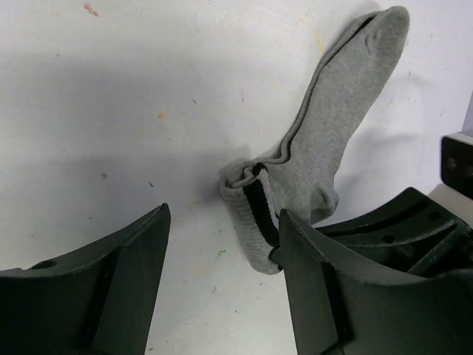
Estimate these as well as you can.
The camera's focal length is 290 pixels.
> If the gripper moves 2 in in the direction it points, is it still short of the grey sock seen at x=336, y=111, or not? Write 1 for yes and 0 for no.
1
